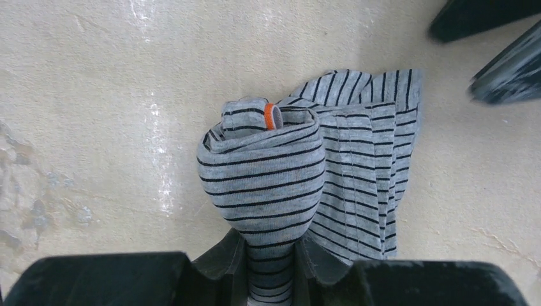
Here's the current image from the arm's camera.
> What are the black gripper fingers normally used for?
They are used to grasp and hold objects so they can be moved.
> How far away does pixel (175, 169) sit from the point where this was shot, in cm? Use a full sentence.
In camera coordinates, pixel (175, 169) has a depth of 15.4 centimetres.
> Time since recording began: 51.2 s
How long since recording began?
51.2 seconds
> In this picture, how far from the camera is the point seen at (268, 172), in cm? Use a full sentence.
The depth of the point seen at (268, 172) is 10.2 centimetres.
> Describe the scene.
A grey cloth with thin dark stripes lies bunched up on a pale, worn surface, with a small orange patch near its top. Black gripper fingers reach in from the bottom edge and appear to be pinching the fabric. Two more dark objects poke in at the upper right.
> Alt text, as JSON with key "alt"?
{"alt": "Black gripper fingers holding a bunched grey striped cloth on a pale, scuffed surface"}
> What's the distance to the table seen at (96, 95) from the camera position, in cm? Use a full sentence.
The estimated depth of the table seen at (96, 95) from the camera is 14.2 centimetres.
